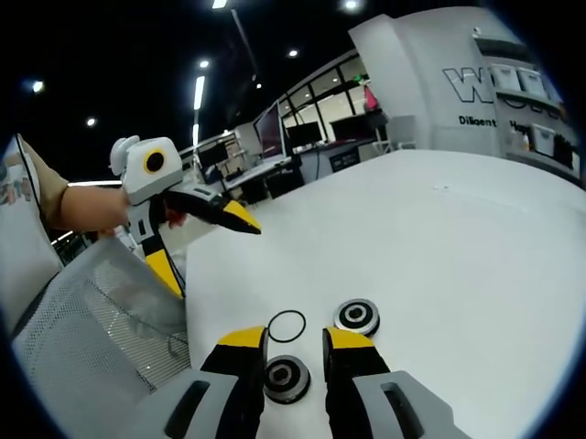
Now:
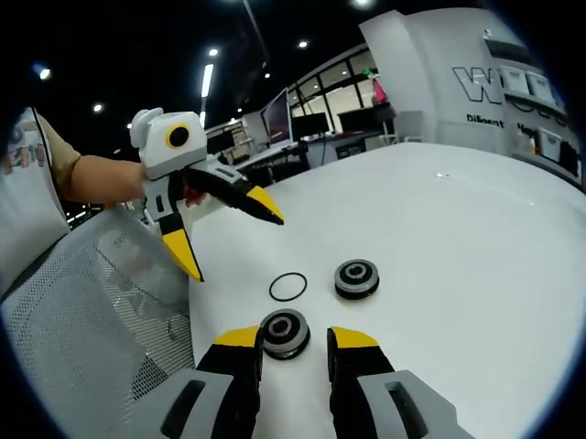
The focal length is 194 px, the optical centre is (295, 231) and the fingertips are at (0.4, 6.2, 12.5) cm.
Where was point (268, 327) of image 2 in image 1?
[269, 374]
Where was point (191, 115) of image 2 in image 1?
[165, 141]
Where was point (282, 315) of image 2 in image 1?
[282, 363]
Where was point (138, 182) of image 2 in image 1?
[122, 208]
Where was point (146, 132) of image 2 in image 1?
[125, 159]
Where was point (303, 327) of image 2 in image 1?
[303, 375]
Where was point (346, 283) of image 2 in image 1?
[346, 327]
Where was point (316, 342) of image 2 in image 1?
[317, 385]
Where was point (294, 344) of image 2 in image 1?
[295, 391]
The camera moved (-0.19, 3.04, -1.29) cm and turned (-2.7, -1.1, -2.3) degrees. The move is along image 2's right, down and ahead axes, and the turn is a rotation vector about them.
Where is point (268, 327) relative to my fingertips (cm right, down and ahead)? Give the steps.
In image 1: (269, 374)
Lens distortion: too large to triangulate
Depth by eye ≈ 14.1 cm
Right of the camera ≈ -2.1 cm
Down from the camera ≈ 7.8 cm
From the fingertips = (right, down, depth) − fingertips = (-2.1, 7.8, 14.1) − (0.4, 6.2, 12.5) = (-2.5, 1.6, 1.6) cm
Between the fingers? no
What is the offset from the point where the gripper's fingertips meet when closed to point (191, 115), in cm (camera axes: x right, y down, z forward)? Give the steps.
In image 1: (165, 141)
Lens distortion: too large to triangulate
Depth by eye ≈ 15.5 cm
Right of the camera ≈ -10.9 cm
Down from the camera ≈ -12.1 cm
From the fingertips = (right, down, depth) − fingertips = (-10.9, -12.1, 15.5) − (0.4, 6.2, 12.5) = (-11.3, -18.3, 3.0) cm
Between the fingers? no
